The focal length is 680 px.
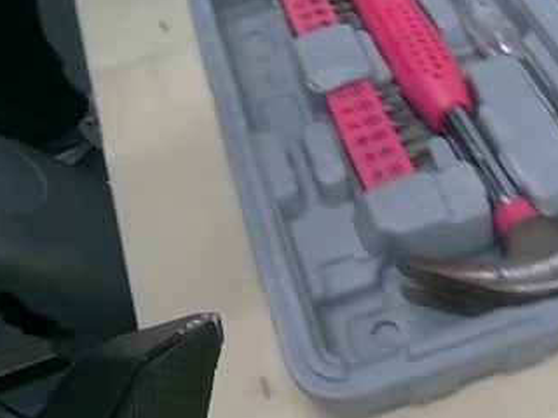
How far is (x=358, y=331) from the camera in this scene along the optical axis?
18.8cm

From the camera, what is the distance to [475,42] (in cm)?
25.1

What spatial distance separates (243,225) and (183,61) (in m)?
0.095

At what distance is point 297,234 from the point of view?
0.214m

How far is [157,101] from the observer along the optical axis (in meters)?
0.280

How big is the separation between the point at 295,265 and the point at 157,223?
0.197 feet

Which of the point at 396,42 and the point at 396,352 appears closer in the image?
the point at 396,352

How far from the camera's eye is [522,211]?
0.645 feet

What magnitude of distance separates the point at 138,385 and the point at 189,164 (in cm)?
18.3

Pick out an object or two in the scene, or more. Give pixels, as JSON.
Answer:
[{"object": "clear handle", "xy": [497, 14]}]

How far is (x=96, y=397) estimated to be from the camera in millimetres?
72

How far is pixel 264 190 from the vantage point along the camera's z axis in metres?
0.215

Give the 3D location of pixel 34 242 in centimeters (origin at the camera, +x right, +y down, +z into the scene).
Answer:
(-12.0, 1.8, 36.7)

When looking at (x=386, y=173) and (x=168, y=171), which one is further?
(x=168, y=171)

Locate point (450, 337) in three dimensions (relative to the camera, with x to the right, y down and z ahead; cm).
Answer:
(4.4, 3.3, 17.1)

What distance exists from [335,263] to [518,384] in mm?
63

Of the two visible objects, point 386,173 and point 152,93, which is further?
point 152,93

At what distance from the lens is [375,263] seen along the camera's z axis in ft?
0.660
